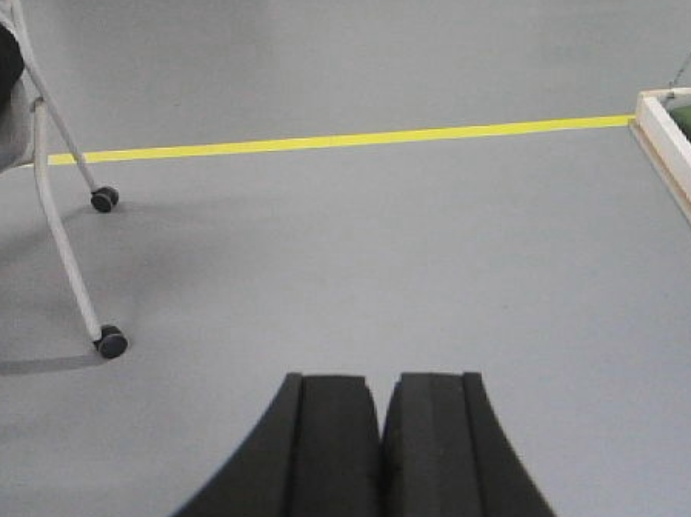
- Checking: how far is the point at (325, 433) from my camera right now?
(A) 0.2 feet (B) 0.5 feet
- B
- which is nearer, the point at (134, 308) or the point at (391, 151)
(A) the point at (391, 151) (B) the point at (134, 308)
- B
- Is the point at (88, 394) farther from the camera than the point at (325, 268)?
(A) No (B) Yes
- A
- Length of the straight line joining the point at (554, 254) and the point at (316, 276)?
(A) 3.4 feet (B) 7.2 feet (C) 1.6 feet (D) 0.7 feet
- C
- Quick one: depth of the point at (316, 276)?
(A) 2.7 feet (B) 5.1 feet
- B
